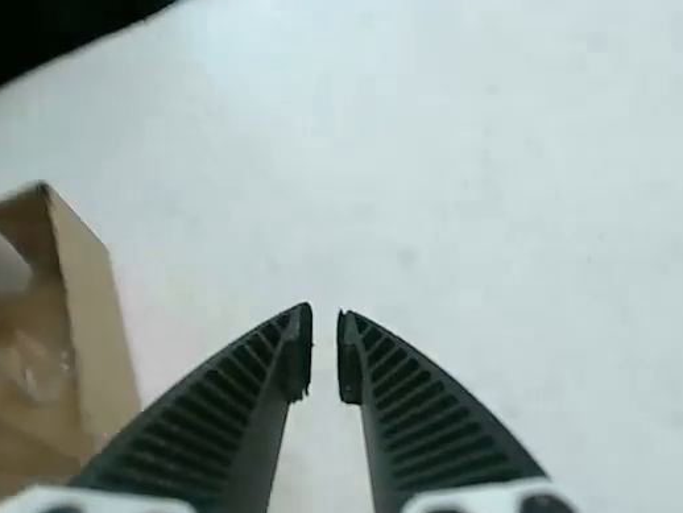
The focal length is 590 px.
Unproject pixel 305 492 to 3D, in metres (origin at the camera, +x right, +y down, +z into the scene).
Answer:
(-0.012, 0.077, 0.196)

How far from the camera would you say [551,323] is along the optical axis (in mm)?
211

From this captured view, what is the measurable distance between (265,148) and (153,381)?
0.452 ft

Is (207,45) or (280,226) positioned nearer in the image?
(280,226)

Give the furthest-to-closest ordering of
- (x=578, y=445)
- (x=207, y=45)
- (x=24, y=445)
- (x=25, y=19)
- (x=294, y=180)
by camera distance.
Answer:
1. (x=25, y=19)
2. (x=207, y=45)
3. (x=294, y=180)
4. (x=24, y=445)
5. (x=578, y=445)

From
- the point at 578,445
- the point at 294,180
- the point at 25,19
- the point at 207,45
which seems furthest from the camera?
the point at 25,19

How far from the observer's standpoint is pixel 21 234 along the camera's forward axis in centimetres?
27.1

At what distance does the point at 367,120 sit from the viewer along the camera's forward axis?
30.8cm

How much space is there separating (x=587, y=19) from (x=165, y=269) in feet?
0.828

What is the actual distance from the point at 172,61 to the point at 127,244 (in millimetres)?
152

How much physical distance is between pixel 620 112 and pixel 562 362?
0.126 metres

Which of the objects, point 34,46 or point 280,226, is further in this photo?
point 34,46

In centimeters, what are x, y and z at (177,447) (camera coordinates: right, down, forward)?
(-2.4, 2.8, 9.0)

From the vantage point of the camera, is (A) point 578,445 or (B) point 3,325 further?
(B) point 3,325

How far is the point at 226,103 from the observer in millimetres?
346

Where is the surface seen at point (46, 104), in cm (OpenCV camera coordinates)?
(-19.1, -9.8, 38.6)

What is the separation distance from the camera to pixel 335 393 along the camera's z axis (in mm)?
213

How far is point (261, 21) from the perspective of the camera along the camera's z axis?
1.273 ft

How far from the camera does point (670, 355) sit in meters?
0.196

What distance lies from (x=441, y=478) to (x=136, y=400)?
0.560ft

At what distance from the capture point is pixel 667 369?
194 mm

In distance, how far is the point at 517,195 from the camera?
0.246 m

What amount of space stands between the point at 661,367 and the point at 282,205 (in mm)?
168
